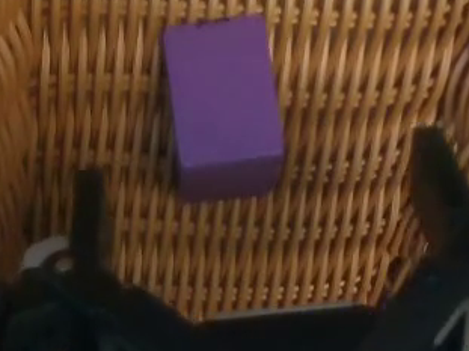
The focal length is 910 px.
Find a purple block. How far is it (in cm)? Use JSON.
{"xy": [220, 106], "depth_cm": 25.9}
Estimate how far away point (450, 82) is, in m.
0.281
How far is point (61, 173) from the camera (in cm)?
29.4
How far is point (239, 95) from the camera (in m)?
0.259
